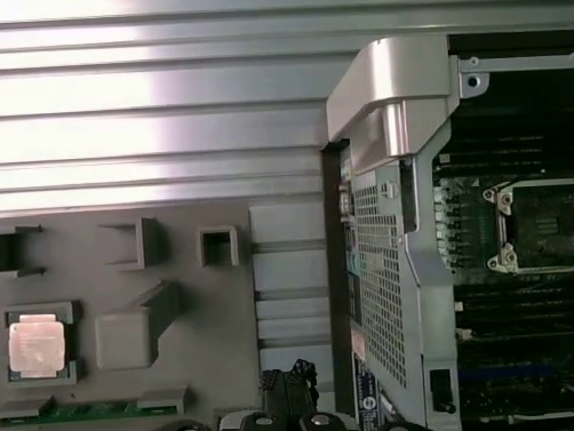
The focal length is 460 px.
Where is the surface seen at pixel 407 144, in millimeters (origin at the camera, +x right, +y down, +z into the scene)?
(57, -34, 220)

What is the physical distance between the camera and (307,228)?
383mm

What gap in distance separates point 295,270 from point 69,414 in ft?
0.689

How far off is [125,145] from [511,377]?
0.358 metres

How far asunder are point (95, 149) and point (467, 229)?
1.020ft

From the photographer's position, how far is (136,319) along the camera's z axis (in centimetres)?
22.8

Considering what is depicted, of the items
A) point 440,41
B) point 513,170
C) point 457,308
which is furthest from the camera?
point 513,170

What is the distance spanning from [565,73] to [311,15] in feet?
0.702

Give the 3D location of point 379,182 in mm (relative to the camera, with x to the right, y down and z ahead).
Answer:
(53, -19, 269)

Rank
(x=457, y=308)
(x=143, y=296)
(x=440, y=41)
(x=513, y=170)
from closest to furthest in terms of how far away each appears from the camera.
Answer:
(x=440, y=41)
(x=143, y=296)
(x=457, y=308)
(x=513, y=170)

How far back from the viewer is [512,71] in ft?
0.734

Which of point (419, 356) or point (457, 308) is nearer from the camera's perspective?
point (419, 356)

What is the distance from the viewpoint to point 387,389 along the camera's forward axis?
27.6 centimetres

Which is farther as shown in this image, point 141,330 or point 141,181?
point 141,181

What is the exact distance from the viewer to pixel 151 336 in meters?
0.231

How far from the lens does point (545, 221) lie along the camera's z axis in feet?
1.241

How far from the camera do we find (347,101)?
268mm

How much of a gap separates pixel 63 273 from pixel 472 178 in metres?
0.341

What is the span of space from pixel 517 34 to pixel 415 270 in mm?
123

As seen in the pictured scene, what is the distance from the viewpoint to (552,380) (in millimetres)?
351

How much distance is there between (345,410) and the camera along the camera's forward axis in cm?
36.7

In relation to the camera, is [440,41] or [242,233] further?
[242,233]

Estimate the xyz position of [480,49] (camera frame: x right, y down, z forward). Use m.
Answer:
(0.092, -0.079, 0.220)
